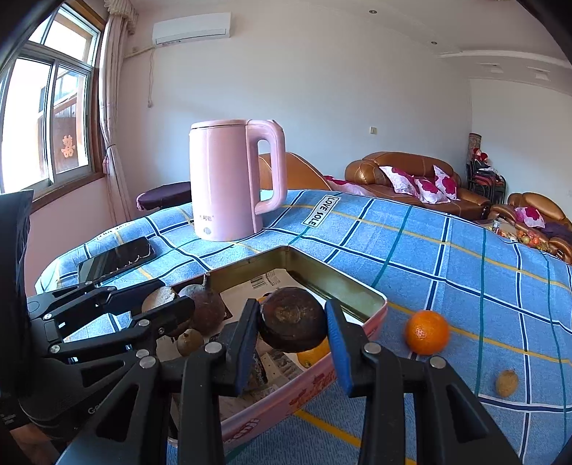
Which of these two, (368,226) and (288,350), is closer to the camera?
(288,350)

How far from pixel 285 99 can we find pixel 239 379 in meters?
2.45

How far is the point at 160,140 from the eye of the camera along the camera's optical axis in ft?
6.04

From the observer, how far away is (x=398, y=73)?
2.17 metres

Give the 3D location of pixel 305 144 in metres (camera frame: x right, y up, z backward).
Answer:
(0.202, 0.958, -2.285)

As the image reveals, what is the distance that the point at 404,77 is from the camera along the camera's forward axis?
87.18 inches

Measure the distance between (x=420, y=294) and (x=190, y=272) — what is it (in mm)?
306

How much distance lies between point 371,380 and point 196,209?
400 mm

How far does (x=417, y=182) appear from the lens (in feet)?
6.95

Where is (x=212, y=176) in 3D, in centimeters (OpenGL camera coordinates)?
(-12.4, 9.6, -35.9)

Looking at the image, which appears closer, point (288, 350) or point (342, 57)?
point (288, 350)

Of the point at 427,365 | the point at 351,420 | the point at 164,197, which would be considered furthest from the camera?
the point at 164,197

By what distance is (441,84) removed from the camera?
2.35 m

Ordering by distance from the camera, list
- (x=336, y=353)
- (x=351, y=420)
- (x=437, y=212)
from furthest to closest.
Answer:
(x=437, y=212)
(x=351, y=420)
(x=336, y=353)

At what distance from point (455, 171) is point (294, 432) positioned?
424.6 cm

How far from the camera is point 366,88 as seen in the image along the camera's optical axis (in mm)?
2186

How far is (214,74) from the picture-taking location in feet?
5.73

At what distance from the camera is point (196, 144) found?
34.6 cm

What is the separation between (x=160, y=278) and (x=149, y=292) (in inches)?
5.30

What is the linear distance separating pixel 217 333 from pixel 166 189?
1.95 m

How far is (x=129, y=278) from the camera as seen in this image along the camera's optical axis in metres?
0.28

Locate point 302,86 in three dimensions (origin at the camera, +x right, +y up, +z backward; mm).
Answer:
(167, 1572, -2029)

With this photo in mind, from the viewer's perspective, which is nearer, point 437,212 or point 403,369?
point 403,369
